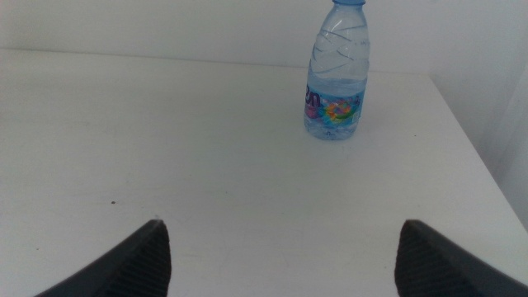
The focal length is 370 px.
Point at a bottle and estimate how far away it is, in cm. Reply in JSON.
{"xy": [338, 68], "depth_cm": 38.9}
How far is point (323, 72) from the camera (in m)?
0.396
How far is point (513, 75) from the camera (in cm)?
60.0
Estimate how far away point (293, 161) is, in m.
0.410
